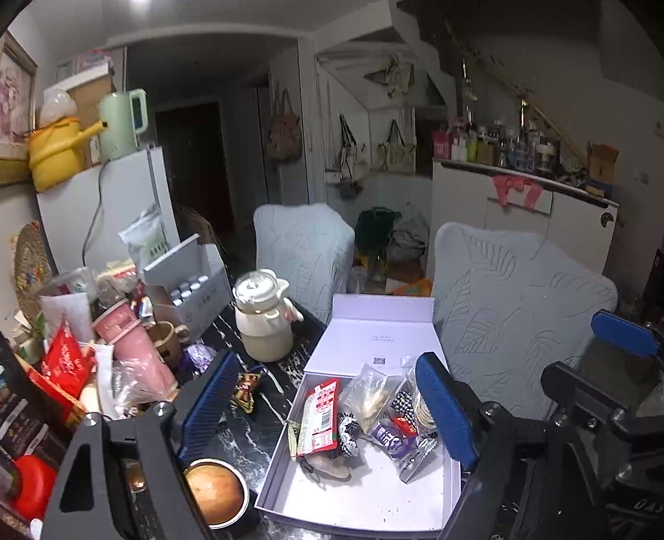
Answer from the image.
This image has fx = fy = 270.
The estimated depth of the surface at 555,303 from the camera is 41 centimetres.
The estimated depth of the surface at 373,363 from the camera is 40 centimetres.
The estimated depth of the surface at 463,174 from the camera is 140 centimetres.
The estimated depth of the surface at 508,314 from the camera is 48 centimetres.
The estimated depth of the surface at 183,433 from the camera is 6 centimetres.
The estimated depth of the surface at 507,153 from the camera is 125 centimetres.
